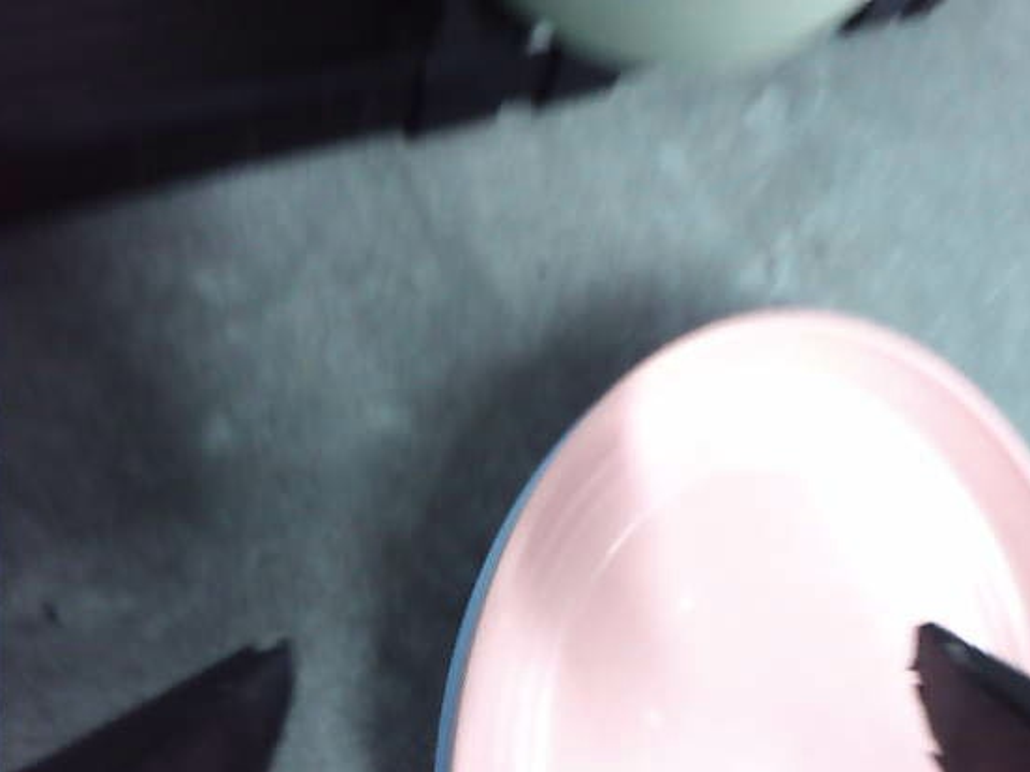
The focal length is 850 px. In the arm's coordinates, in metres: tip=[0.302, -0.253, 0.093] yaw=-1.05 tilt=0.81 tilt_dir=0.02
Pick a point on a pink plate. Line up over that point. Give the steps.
Pink plate: pixel (685, 709)
Spot straight below the gripper: (506, 674)
Gap right in the picture ≈ 0.052 m
Gap up in the picture ≈ -0.006 m
Picture right, in the arm's axes = (cos(yaw), sin(yaw)) = (cos(-1.05), sin(-1.05)) = (0.498, -0.867)
Picture up, in the arm's axes = (-sin(yaw), cos(yaw)) = (0.867, 0.498)
Move = gap right × picture right + gap up × picture up = 0.052 × (0.498, -0.867) + (-0.006) × (0.867, 0.498) = (0.021, -0.048) m
Goal = tip + move = (0.302, -0.253) + (0.021, -0.048) = (0.323, -0.301) m
Length of the move = √(0.021² + (-0.048)²) = 0.052 m
Lined up to begin with (within 0.02 m)? 0.052 ≥ 0.02, so no
